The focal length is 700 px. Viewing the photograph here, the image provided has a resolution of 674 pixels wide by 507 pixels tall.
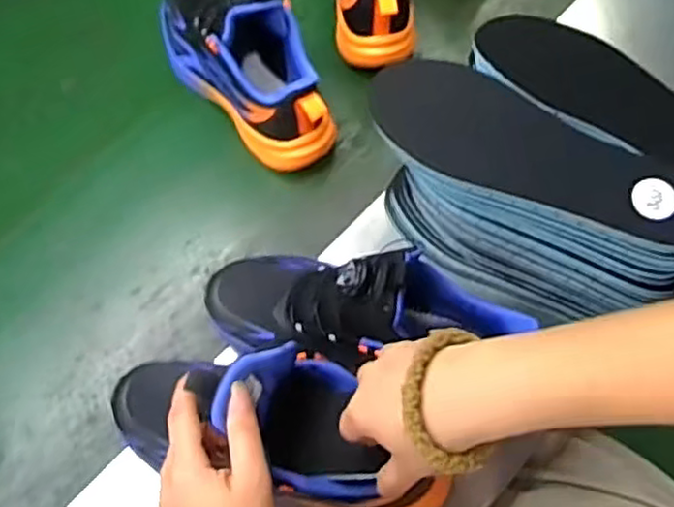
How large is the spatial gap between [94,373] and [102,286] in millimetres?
84

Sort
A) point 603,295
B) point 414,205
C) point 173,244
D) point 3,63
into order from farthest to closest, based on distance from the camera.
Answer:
point 3,63 > point 173,244 > point 414,205 > point 603,295

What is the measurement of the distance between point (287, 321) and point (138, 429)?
136 mm

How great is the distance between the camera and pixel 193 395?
425 mm

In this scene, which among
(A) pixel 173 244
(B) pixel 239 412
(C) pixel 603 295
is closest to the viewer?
(B) pixel 239 412

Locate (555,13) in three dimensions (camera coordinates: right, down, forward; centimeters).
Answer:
(23.4, -25.8, 75.4)

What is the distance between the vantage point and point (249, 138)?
0.682 m

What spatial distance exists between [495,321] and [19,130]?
1.734ft

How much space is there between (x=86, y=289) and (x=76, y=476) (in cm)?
16.9

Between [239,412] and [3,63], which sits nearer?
[239,412]

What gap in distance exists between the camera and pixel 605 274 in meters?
0.515

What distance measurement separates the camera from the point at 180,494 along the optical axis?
15.68 inches

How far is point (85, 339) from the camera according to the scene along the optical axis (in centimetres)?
62.7

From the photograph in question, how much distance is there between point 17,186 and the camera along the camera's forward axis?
27.48 inches

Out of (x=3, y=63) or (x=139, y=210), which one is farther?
(x=3, y=63)

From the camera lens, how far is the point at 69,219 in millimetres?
684

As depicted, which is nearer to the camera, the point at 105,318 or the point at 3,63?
the point at 105,318

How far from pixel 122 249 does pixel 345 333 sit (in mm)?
276

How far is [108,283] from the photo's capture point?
653 millimetres

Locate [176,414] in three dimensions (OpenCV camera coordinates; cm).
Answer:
(-9.6, 9.7, 42.2)

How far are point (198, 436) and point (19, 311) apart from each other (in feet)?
1.037

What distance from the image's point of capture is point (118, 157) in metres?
0.716

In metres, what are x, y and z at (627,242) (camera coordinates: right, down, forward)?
(0.188, -0.007, 0.460)
